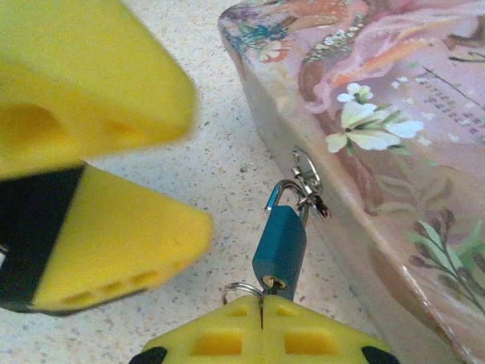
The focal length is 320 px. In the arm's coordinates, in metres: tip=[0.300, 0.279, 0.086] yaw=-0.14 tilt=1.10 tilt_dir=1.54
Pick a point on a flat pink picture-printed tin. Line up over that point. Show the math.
Flat pink picture-printed tin: pixel (417, 137)
Spot straight below the gripper: (262, 312)
Error right in the image: about 0.057 m
Error up in the image: about 0.050 m
Image right, in the arm's axes = (cos(yaw), sin(yaw)) = (cos(-0.14), sin(-0.14)) = (0.990, -0.140)
Image up, in the arm's axes = (-sin(yaw), cos(yaw)) = (0.140, 0.990)
Move = error right * image right + error up * image up = 0.057 * (0.990, -0.140) + 0.050 * (0.140, 0.990) = (0.063, 0.042) m
Target = tip + move = (0.300, 0.279) + (0.063, 0.042) = (0.363, 0.321) m
Length of the move = sqrt(0.063^2 + 0.042^2) = 0.076 m
Lined up already (within 0.02 m)? 0.076 >= 0.02, so no
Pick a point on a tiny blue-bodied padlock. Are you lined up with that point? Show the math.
Tiny blue-bodied padlock: pixel (279, 241)
Spot straight below the gripper: (262, 312)
Error right in the image: about 0.007 m
Error up in the image: about 0.020 m
Image right, in the arm's axes = (cos(yaw), sin(yaw)) = (cos(-0.14), sin(-0.14)) = (0.990, -0.140)
Image up, in the arm's axes = (-sin(yaw), cos(yaw)) = (0.140, 0.990)
Move = error right * image right + error up * image up = 0.007 * (0.990, -0.140) + 0.020 * (0.140, 0.990) = (0.010, 0.019) m
Target = tip + move = (0.300, 0.279) + (0.010, 0.019) = (0.310, 0.298) m
Length of the move = sqrt(0.010^2 + 0.019^2) = 0.021 m
Lined up (within 0.02 m)? 0.021 >= 0.02, so no
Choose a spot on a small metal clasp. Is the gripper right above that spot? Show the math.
Small metal clasp: pixel (309, 189)
Spot straight below the gripper: (262, 312)
Error right in the image: about 0.018 m
Error up in the image: about 0.048 m
Image right, in the arm's axes = (cos(yaw), sin(yaw)) = (cos(-0.14), sin(-0.14)) = (0.990, -0.140)
Image up, in the arm's axes = (-sin(yaw), cos(yaw)) = (0.140, 0.990)
Move = error right * image right + error up * image up = 0.018 * (0.990, -0.140) + 0.048 * (0.140, 0.990) = (0.025, 0.045) m
Target = tip + move = (0.300, 0.279) + (0.025, 0.045) = (0.325, 0.324) m
Length of the move = sqrt(0.025^2 + 0.045^2) = 0.051 m
Lined up (within 0.02 m)? 0.051 >= 0.02, so no
